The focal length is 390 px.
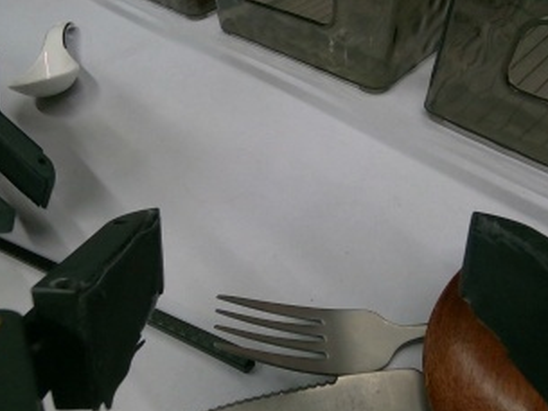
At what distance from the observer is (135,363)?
0.14 m

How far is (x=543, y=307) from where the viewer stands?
0.07 metres

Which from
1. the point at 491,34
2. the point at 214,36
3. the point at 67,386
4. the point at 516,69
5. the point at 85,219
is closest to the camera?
the point at 67,386

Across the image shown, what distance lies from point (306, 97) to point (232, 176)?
0.07 m

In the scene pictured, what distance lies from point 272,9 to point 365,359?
0.696 feet

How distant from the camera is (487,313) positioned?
0.278 ft

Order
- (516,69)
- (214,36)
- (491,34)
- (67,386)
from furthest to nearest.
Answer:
1. (214,36)
2. (516,69)
3. (491,34)
4. (67,386)

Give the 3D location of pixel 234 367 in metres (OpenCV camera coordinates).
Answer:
(-0.013, 0.055, 0.134)

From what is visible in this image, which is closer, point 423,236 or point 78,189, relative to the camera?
point 423,236

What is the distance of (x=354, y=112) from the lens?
0.721 ft

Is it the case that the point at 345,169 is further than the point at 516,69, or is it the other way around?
the point at 516,69

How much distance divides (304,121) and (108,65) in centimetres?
16.2

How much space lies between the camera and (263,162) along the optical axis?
0.20 m

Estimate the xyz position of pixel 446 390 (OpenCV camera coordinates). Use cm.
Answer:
(4.8, 5.2, 10.9)

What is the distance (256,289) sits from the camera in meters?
0.15

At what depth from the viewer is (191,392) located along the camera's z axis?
0.429 feet

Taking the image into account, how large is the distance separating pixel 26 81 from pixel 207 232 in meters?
0.18

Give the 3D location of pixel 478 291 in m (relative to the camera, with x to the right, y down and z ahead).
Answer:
(0.046, 0.019, 0.088)

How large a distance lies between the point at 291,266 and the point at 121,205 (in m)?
0.09

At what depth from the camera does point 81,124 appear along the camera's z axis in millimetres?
239

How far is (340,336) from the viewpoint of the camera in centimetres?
13.7

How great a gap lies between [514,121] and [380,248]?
87 millimetres
